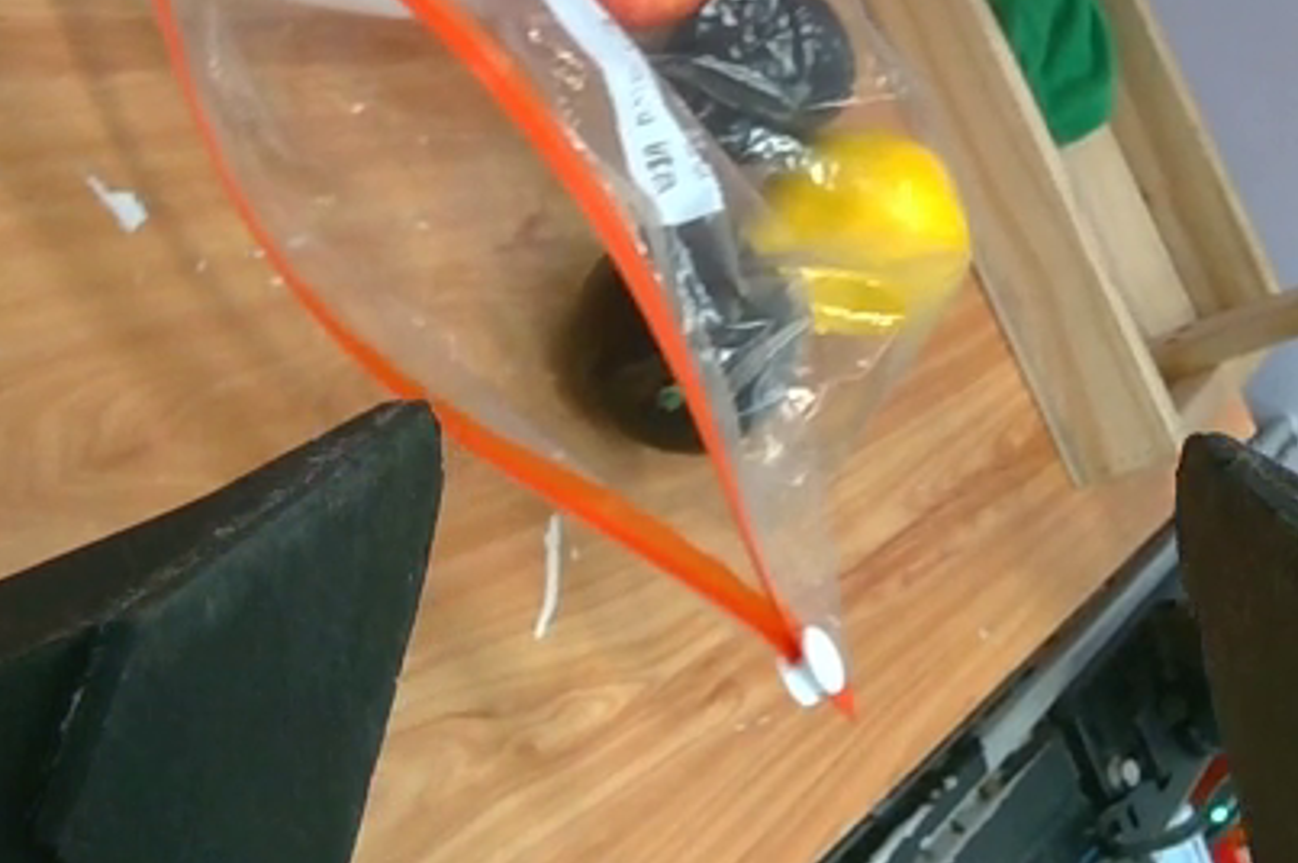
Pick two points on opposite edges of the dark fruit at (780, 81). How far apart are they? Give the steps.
True span ≈ 5.4 cm
Edges: (707, 3), (824, 128)
Span in pixels = √((824 − 707)² + (128 − 3)²) = 171 px
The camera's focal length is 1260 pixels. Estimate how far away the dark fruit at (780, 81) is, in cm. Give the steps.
Depth = focal length × true span ÷ span in pixels = 1260 × 5.4 ÷ 171 = 39.8 cm
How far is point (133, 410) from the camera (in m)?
0.26
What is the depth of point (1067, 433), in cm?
56.3
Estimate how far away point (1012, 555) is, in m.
0.51
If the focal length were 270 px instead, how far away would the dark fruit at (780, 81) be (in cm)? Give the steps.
Depth = focal length × true span ÷ span in pixels = 270 × 5.4 ÷ 171 = 8.5 cm
